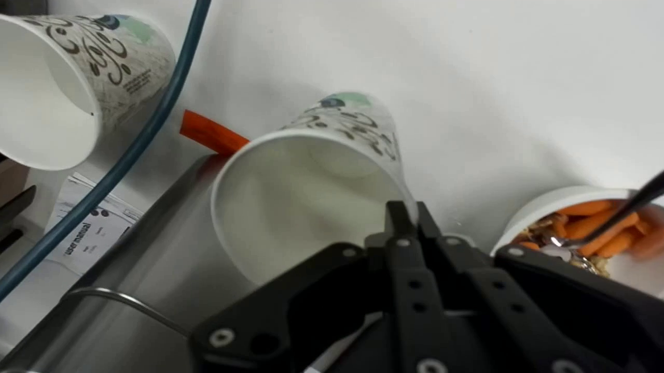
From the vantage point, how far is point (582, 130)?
290 mm

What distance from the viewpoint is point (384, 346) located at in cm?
8.4

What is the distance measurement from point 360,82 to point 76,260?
0.37 meters

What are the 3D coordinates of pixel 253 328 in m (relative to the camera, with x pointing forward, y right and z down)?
(0.088, -0.019, 0.033)

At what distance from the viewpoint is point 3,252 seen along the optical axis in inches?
16.44

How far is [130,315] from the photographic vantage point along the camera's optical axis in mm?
198

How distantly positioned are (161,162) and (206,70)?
4.29 inches

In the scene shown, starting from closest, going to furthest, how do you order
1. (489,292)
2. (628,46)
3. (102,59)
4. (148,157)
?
(489,292) < (102,59) < (628,46) < (148,157)

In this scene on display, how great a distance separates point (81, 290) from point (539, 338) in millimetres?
223

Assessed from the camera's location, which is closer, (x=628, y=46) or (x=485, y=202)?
(x=628, y=46)

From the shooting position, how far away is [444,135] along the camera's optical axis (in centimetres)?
30.8

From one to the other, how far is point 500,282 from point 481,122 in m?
0.23

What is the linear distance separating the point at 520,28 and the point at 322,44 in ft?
0.45

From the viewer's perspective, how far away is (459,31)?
26.8cm

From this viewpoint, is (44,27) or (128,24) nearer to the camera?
(44,27)

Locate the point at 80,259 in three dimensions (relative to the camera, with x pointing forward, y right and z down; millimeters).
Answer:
(421, -281, 79)

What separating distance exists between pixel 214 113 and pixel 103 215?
173 mm

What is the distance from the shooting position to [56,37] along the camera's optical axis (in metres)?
0.20

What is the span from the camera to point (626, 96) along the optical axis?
273 millimetres

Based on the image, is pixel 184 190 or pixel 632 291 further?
pixel 184 190

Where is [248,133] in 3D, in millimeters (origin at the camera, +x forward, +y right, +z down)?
(331, -75, -48)

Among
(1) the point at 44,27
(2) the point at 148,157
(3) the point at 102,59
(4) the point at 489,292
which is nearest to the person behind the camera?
(4) the point at 489,292

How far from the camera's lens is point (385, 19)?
27.0 cm
